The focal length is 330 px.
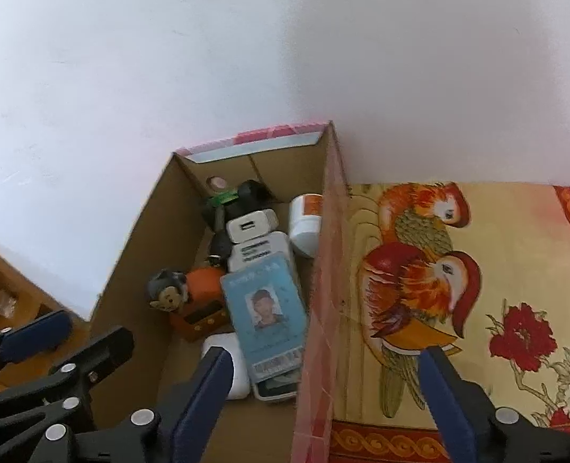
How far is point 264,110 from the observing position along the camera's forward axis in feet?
0.982

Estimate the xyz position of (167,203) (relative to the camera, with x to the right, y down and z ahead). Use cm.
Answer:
(-11.5, -2.9, 30.5)

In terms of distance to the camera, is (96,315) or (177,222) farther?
(177,222)

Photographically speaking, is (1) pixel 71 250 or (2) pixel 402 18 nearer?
(2) pixel 402 18

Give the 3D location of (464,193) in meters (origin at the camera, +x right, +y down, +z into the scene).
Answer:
(0.182, -0.044, 0.299)

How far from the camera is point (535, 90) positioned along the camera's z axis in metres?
0.207

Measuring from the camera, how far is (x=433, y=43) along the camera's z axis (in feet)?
0.695

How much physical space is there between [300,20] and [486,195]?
24.5 centimetres

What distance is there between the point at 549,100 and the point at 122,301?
41.0 cm

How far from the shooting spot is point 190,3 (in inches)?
8.80

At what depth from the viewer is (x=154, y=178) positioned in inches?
15.72

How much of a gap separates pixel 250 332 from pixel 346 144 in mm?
198

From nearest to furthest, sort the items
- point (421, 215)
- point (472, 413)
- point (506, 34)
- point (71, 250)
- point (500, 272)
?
point (472, 413) < point (506, 34) < point (500, 272) < point (421, 215) < point (71, 250)

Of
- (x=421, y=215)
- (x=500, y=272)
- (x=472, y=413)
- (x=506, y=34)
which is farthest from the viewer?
(x=421, y=215)

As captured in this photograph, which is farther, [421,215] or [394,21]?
[421,215]

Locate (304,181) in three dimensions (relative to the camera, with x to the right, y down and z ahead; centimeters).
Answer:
(1.9, -5.0, 32.4)

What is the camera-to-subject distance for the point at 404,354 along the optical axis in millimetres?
224

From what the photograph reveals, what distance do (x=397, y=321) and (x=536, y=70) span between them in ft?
0.834

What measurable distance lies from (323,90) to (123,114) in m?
0.224

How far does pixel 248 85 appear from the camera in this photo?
0.279 metres

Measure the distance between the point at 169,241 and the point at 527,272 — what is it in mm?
334

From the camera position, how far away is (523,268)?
231 mm

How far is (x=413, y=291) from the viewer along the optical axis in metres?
0.254
